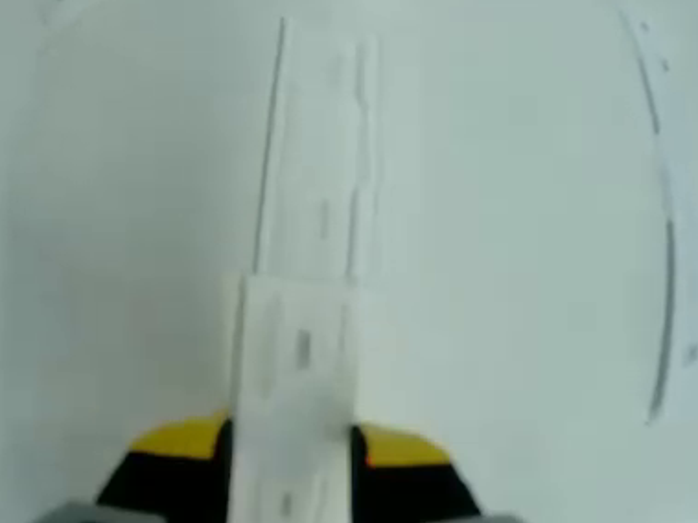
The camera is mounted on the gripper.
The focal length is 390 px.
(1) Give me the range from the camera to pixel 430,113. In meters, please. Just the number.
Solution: 0.146
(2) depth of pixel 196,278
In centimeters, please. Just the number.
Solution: 12.4
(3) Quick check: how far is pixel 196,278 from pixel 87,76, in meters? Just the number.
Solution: 0.096
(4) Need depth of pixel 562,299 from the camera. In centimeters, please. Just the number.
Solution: 15.8
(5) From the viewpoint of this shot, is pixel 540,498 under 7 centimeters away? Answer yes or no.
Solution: No
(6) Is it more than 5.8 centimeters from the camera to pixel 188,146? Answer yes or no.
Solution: Yes
